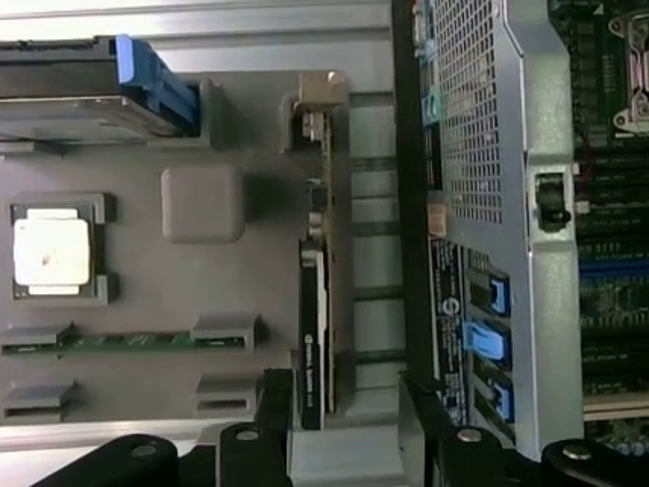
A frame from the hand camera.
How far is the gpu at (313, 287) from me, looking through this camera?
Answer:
29 cm from the camera.
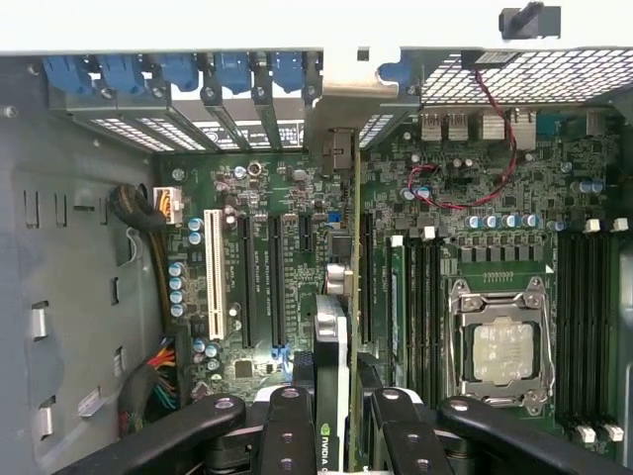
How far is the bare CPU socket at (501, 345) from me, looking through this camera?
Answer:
27 cm from the camera.
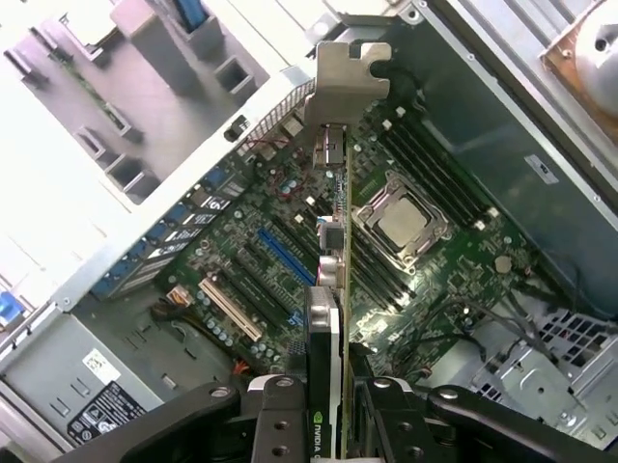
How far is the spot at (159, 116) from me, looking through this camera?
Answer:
42 cm from the camera.
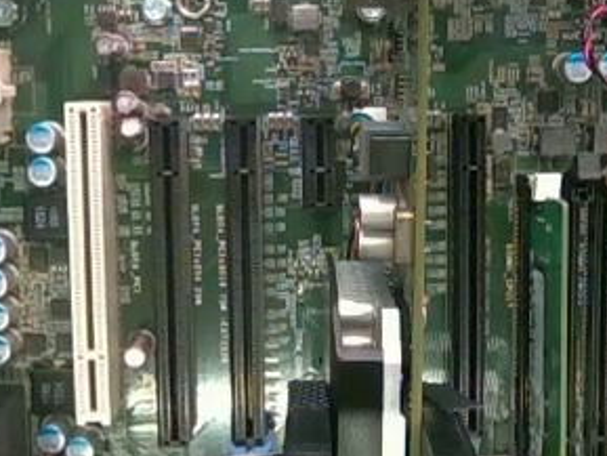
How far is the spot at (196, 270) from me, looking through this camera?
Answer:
23 cm from the camera.
